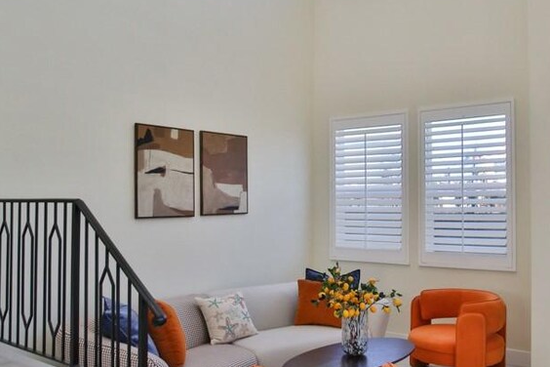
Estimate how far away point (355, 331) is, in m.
4.160
